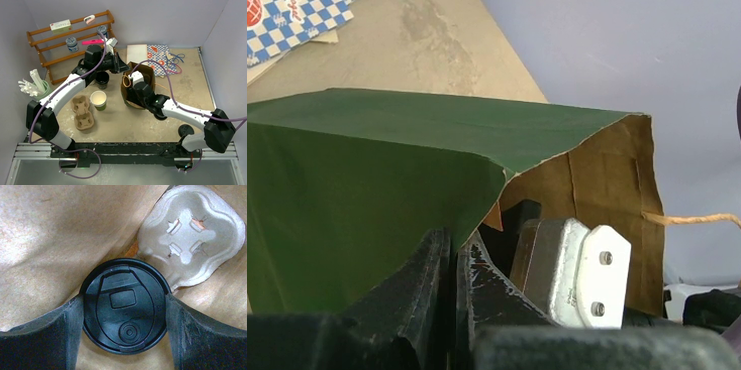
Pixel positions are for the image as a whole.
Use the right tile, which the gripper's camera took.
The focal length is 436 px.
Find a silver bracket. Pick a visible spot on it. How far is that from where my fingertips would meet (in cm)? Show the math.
Where the fingertips would meet: at (454, 236), depth: about 14.8 cm
Silver bracket: at (572, 264), depth: about 16.2 cm
Ahead = object depth - fingertip depth = 16.2 - 14.8 = 1.4 cm
Right of the fingertips: about 4.3 cm
Down from the fingertips: about 1.3 cm
Distance = sqrt(ahead^2 + right^2 + down^2) = sqrt(1.4^2 + 4.3^2 + 1.3^2) = 4.7 cm
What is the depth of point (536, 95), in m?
0.72
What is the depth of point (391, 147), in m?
0.17
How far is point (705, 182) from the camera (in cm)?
72.1
